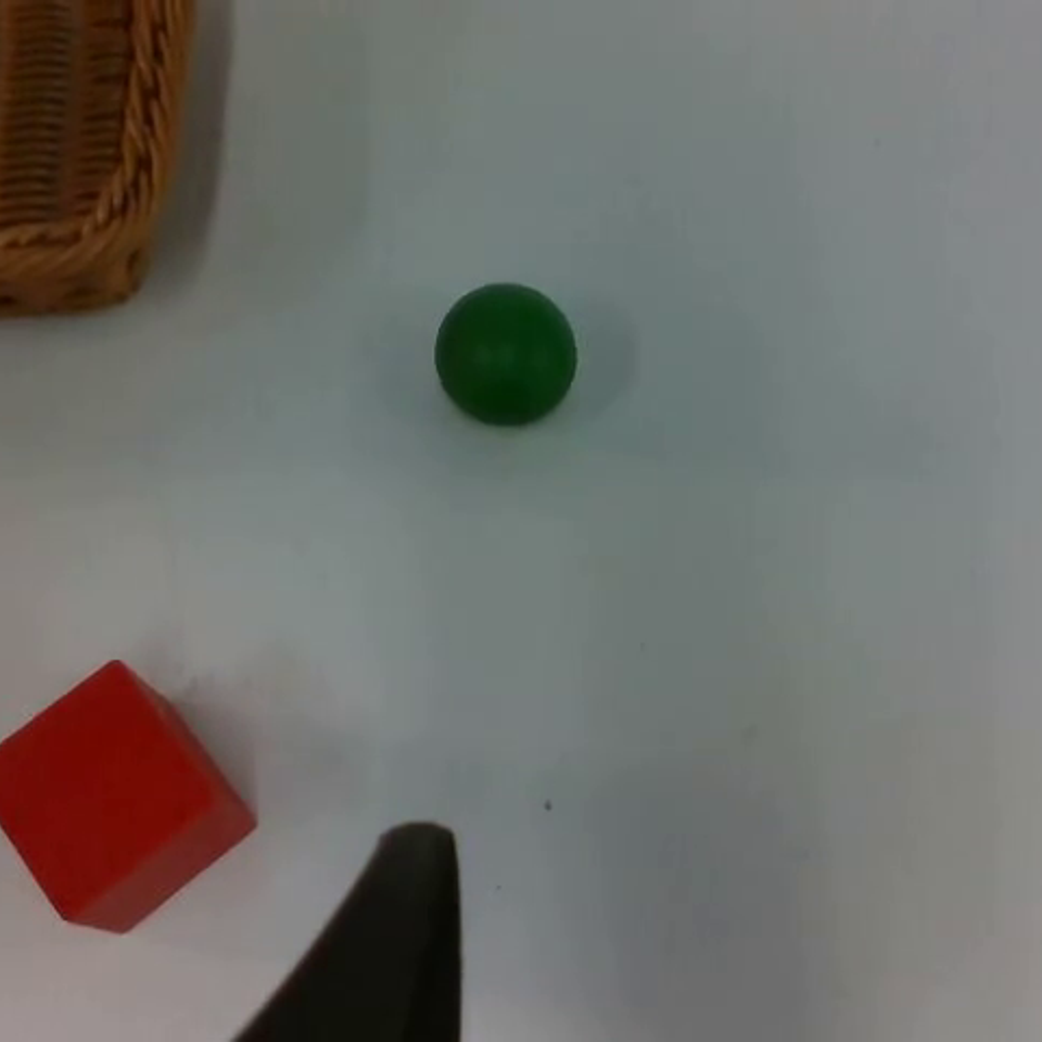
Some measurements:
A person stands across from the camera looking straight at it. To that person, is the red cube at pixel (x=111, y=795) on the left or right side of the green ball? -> right
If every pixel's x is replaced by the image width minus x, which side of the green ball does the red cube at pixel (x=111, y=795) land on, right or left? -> right
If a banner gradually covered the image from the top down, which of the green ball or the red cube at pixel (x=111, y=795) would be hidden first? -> the green ball
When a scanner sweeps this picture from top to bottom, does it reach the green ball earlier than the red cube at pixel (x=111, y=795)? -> yes
